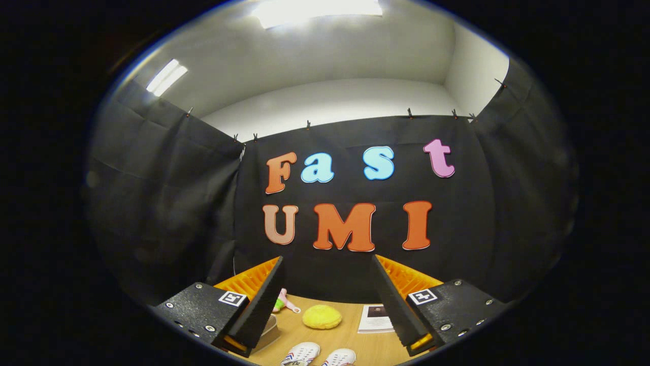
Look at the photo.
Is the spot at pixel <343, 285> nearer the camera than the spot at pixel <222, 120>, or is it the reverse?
spot at pixel <343, 285>
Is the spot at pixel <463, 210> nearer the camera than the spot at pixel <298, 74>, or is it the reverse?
spot at pixel <463, 210>
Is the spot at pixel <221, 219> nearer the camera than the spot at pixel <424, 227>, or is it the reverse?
spot at pixel <424, 227>
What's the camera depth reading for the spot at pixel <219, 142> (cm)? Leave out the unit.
123.6
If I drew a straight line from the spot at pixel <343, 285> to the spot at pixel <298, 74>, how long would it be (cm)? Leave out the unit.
294.9
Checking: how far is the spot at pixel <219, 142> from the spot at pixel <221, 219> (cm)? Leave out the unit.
79.9
